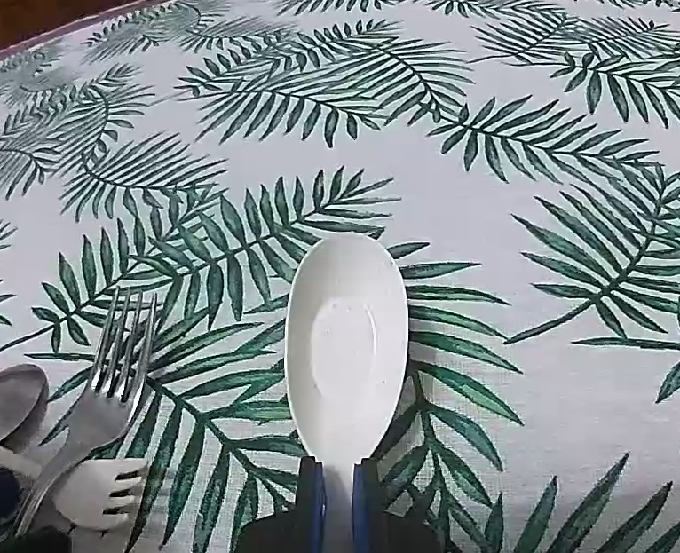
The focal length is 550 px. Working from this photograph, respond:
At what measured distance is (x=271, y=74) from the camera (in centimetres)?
34.4

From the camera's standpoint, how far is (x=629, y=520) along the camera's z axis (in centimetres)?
12.0

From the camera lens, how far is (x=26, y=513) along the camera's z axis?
15.0 cm

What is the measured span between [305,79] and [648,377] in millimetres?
262

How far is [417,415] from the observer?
155 millimetres

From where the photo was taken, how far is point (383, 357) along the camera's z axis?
5.41 inches

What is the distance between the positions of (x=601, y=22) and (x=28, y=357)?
16.46 inches

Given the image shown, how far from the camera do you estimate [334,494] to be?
0.12 meters

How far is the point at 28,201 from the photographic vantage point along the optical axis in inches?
11.73

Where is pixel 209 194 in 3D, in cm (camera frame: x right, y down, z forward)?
(-6.1, -4.0, 25.4)

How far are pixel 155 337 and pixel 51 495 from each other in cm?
7.0

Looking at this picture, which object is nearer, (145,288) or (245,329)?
(245,329)

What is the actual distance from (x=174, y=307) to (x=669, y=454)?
7.08 inches

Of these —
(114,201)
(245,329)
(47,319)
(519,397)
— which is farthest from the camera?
(114,201)

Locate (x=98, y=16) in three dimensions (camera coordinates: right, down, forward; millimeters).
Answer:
(-583, -658, 1149)

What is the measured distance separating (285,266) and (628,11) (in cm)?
36.5

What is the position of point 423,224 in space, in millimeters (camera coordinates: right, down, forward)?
(33, -21, 213)

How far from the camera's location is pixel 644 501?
122 mm

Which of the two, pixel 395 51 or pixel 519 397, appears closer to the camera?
pixel 519 397

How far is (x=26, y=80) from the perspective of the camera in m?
0.50

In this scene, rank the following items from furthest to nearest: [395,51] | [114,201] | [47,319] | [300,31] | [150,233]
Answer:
[300,31] → [395,51] → [114,201] → [150,233] → [47,319]

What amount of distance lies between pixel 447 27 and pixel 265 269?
0.821 feet

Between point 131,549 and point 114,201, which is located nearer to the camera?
point 131,549
